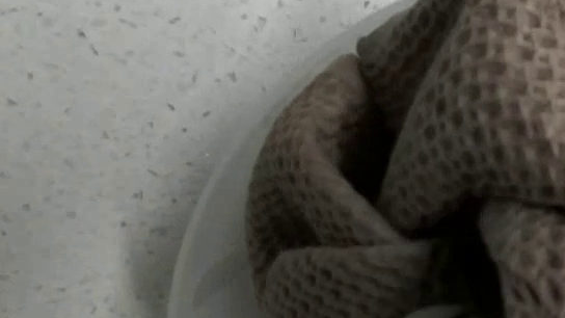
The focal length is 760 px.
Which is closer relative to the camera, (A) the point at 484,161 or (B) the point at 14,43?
(A) the point at 484,161

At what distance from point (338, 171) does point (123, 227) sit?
133 millimetres

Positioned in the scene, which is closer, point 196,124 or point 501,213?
point 501,213

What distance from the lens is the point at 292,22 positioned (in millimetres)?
265

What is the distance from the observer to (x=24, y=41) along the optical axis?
26.5cm

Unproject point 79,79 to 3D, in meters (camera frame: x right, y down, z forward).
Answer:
(-0.067, -0.026, 0.268)

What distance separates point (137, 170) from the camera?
0.898 ft

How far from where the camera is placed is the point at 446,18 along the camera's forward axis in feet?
0.493

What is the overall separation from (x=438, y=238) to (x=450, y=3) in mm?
46

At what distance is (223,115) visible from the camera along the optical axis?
27.1 centimetres

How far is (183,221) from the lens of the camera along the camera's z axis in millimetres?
278

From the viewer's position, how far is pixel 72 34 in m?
0.265

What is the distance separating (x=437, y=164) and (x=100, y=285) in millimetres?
178

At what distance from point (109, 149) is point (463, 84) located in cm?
16.8

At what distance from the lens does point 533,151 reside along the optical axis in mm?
124

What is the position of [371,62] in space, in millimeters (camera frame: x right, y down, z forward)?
(20, -21, 172)

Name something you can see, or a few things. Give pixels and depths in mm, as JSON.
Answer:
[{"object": "brown towel", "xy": [516, 85], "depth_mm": 126}]

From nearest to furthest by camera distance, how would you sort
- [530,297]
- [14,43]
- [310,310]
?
1. [530,297]
2. [310,310]
3. [14,43]
